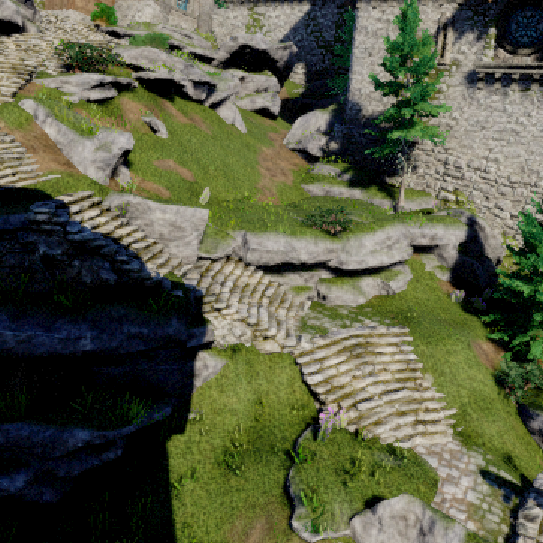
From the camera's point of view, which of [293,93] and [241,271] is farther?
[293,93]

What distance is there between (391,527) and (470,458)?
407cm

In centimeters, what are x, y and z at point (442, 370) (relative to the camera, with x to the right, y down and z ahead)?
(547, 312, 1517)

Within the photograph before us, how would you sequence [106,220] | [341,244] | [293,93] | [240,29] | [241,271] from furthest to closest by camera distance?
1. [240,29]
2. [293,93]
3. [341,244]
4. [241,271]
5. [106,220]

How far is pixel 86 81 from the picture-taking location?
18.8m

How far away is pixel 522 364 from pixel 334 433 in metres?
7.89

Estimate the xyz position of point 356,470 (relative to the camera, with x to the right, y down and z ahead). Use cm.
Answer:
(211, 465, 1199)

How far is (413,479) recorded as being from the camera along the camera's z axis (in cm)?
1201

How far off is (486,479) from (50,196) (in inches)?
546

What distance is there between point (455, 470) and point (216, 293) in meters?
8.05

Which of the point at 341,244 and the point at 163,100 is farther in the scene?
the point at 163,100

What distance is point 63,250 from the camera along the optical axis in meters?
12.3

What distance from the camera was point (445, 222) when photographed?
65.7 feet

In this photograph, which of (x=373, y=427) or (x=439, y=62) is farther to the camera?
(x=439, y=62)

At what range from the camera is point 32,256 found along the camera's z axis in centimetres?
1213

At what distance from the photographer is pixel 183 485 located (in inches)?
477

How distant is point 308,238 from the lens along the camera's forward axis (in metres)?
17.8

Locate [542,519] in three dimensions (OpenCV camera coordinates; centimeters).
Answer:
(630, 572, 1113)

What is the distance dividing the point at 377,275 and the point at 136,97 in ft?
42.0

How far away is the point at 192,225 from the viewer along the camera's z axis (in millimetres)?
16209

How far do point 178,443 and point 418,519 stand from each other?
5903 millimetres

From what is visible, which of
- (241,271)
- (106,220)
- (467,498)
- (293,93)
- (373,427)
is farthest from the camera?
(293,93)

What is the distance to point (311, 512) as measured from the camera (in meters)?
10.8
